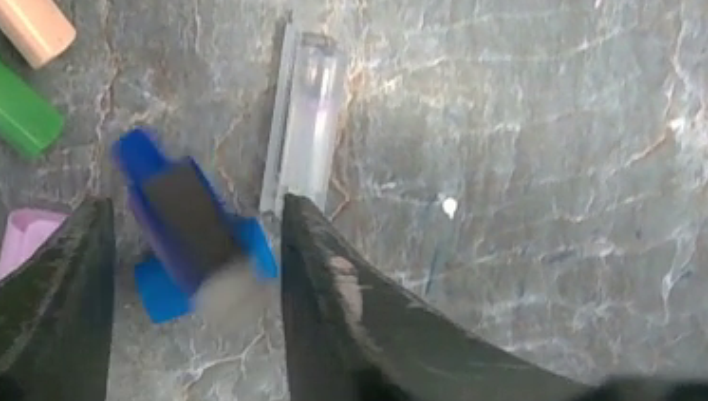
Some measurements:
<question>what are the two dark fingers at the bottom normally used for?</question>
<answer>They're used to grip and pick up objects.</answer>
<question>Give the 3D distance separating the blue cap near (x=162, y=291) and the spot at pixel (x=549, y=31). In cm, please.</question>
<answer>10.6</answer>
<question>The spot at pixel (x=133, y=25) or the spot at pixel (x=447, y=259): which one is nearer the camera?</question>
<answer>spot at pixel (x=133, y=25)</answer>
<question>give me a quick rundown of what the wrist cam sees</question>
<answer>Two dark gripper fingers reach in from the bottom over a grey, stone-patterned surface with pale and brownish veins. A blurry blue object with a dark middle section sits between them, and a clear plastic piece lies just above the right finger. Parts of orange, green and pink items show along the left edge.</answer>
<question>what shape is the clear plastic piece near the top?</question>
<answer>long and narrow, roughly rectangular</answer>
<question>Does the gap between the lens and the blue cap near (x=162, y=291) exceed 8 cm? (Y/N)</question>
<answer>Y</answer>
